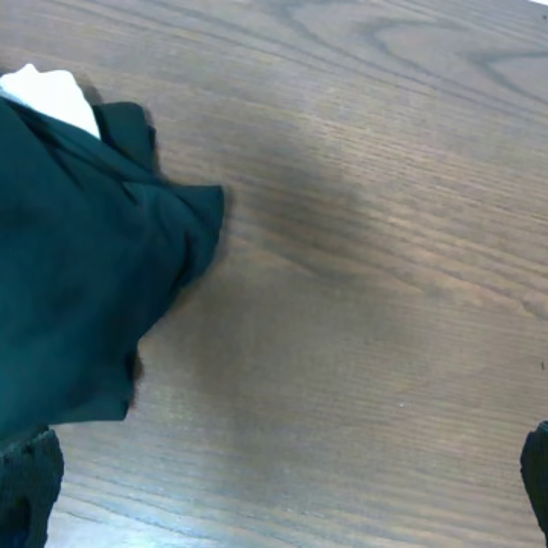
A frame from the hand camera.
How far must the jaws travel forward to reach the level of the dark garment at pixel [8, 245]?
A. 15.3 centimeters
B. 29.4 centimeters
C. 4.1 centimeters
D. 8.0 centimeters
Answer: A.
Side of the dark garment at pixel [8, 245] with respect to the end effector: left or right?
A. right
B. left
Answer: B.
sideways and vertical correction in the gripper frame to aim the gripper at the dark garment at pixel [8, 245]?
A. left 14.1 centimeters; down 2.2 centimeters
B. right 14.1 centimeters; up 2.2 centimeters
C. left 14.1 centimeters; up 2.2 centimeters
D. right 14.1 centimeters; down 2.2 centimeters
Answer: A.
